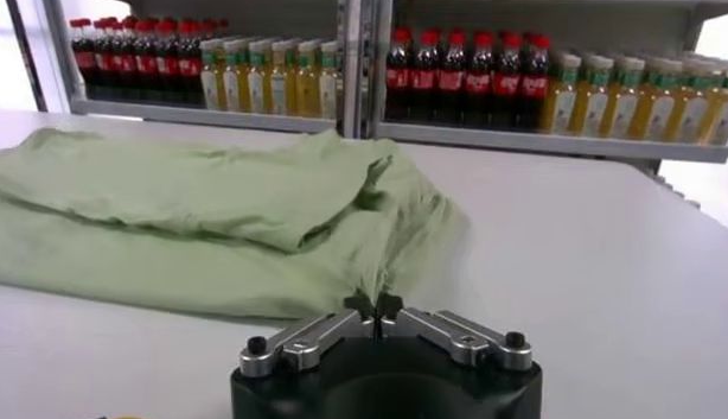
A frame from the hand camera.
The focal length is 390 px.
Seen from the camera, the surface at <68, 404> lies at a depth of twenty centimetres.
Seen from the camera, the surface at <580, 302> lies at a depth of twenty-eight centimetres.
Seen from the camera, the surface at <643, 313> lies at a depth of twenty-six centimetres.
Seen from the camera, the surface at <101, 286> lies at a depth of twenty-eight centimetres.
